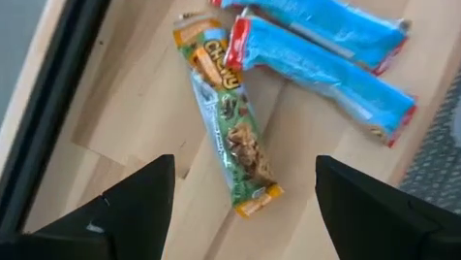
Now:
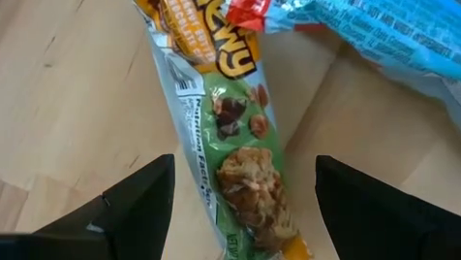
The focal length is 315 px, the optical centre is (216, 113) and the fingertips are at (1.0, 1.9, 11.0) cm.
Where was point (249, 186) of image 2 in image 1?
[241, 143]
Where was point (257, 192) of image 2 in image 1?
[245, 146]
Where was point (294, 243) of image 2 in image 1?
[274, 187]
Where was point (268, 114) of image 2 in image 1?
[249, 107]
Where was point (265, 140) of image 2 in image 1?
[247, 118]
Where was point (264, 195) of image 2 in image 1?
[249, 147]
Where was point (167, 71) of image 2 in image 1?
[200, 93]
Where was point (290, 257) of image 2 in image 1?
[271, 194]
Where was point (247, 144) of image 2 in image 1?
[238, 121]
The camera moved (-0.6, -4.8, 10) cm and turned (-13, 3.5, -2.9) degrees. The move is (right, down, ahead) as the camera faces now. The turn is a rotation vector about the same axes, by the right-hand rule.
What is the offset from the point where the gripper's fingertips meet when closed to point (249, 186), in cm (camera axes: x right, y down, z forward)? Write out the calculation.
In image 1: (241, 143)
Lens distortion: small
Corrected for the turn = (241, 143) rotated by (13, -3.5, 2.9) degrees = (222, 72)
Disparity in y = 72 - 186 = -114 px
Pixels from centre = 72 - 113 = -41 px
Depth = (focal length * move down - pixels from centre * move ahead) / disparity = (315 * (-4.8) - (-41) * 10) / (-114) = (-1512 - (-410)) / (-114) = -1102 / (-114) = 9.7 cm
Right of the camera = (x - centre x) * depth / focal length = (249 - 216) * 9.7 / 315 = 1.0 cm
Down from the camera = (y - centre y) * depth / focal length = (186 - 113) * 9.7 / 315 = 2.2 cm
From the fingertips = (right, down, depth) - fingertips = (1.0, 2.2, 9.7) - (1.0, 1.9, 11.0) = (0.0, 0.3, -1.3) cm
Between the fingers? yes
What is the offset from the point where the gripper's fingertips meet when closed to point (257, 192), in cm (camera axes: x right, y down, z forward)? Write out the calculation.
In image 1: (245, 146)
Lens distortion: small
Corrected for the turn = (245, 146) rotated by (13, -3.5, 2.9) degrees = (226, 75)
Disparity in y = 75 - 192 = -117 px
Pixels from centre = 75 - 113 = -38 px
Depth = (focal length * move down - pixels from centre * move ahead) / disparity = (315 * (-4.8) - (-38) * 10) / (-117) = (-1512 - (-380)) / (-117) = -1132 / (-117) = 9.7 cm
Right of the camera = (x - centre x) * depth / focal length = (257 - 216) * 9.7 / 315 = 1.3 cm
Down from the camera = (y - centre y) * depth / focal length = (192 - 113) * 9.7 / 315 = 2.4 cm
From the fingertips = (right, down, depth) - fingertips = (1.3, 2.4, 9.7) - (1.0, 1.9, 11.0) = (0.3, 0.5, -1.3) cm
Between the fingers? yes
